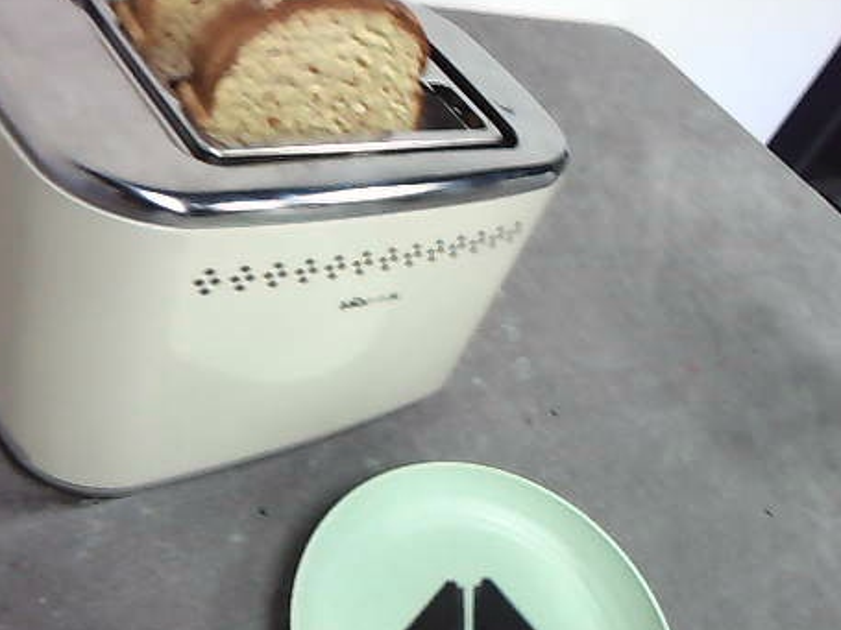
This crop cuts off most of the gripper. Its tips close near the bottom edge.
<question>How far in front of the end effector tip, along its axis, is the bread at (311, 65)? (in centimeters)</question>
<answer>23.4 centimeters.</answer>
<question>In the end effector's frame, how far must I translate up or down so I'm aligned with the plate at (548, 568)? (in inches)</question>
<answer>Down by 6.9 inches.</answer>
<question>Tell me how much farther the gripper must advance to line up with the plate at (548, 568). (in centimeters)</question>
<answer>29.3 centimeters.</answer>
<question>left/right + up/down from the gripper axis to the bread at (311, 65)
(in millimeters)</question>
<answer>Left by 60 millimeters and up by 79 millimeters.</answer>
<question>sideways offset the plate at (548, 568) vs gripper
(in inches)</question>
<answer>Right by 1.6 inches.</answer>
